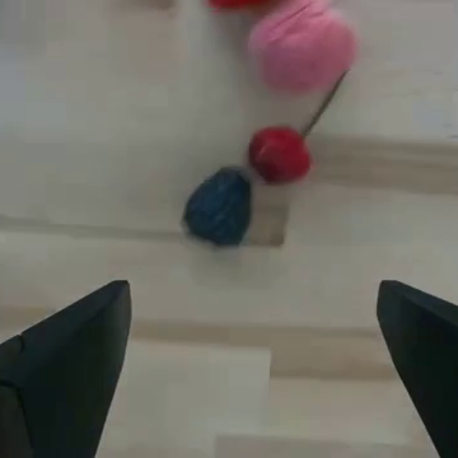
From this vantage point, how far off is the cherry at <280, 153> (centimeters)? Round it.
13cm.
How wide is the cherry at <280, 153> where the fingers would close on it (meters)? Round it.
0.02m.
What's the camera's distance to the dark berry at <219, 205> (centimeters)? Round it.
14cm.
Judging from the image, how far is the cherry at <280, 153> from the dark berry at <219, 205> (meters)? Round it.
0.03m.
